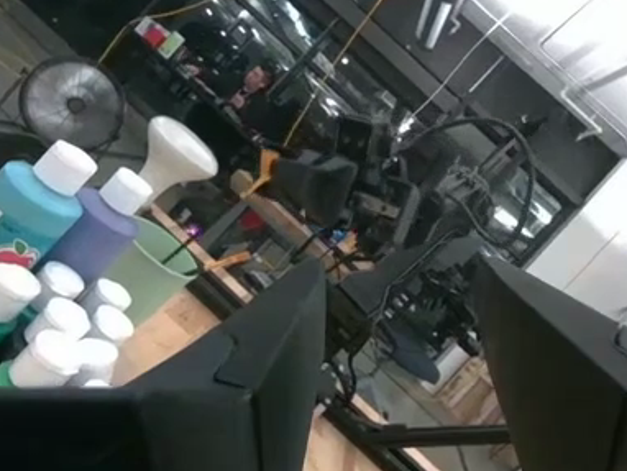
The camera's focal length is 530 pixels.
- Along the gripper's axis, how far is the cap at column 64, row 168 ahead of the jaws?
A: 19.5 centimetres
B: 10.7 centimetres
C: 35.6 centimetres
- A
- Which way to the bottle at column 13, row 222 from the tool tip, left or right?
A: left
B: right
- A
- hmm, the cap at column 64, row 168... left of my hand or right?
A: left
B: right
- A
